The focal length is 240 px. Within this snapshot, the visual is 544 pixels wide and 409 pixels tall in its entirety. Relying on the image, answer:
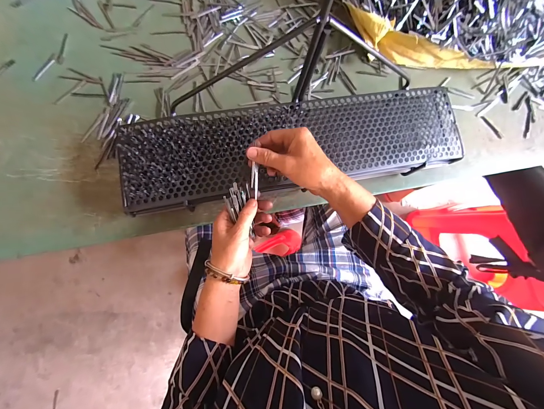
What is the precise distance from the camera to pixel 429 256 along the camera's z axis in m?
0.30

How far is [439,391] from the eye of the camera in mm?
199

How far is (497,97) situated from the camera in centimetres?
55.7

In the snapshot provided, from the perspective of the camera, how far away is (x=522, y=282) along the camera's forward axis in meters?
0.73

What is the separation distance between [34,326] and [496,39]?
169.6 cm

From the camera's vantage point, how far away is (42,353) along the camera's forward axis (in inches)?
37.59

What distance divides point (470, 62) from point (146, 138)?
0.68 meters

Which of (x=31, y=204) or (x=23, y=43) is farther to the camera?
(x=23, y=43)

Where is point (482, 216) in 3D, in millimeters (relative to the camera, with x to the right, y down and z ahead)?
(727, 42, 824)

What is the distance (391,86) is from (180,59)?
453mm

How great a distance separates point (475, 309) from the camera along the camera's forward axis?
0.25 metres

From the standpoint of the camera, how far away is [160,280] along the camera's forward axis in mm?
1031

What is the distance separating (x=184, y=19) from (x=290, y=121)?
337 mm

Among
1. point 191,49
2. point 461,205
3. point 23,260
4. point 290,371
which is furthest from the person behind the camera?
point 461,205

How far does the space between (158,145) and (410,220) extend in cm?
113.9

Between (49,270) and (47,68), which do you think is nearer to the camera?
(47,68)

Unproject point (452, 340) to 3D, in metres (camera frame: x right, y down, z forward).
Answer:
(0.190, 0.142, 0.250)

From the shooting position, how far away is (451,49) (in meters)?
0.50

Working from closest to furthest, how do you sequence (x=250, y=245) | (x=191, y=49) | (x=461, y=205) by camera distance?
(x=250, y=245), (x=191, y=49), (x=461, y=205)

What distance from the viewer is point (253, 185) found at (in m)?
0.35

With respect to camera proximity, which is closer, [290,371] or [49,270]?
[290,371]

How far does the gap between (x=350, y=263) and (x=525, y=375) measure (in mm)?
309

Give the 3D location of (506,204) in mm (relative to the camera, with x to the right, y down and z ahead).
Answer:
(676, 0, 687)
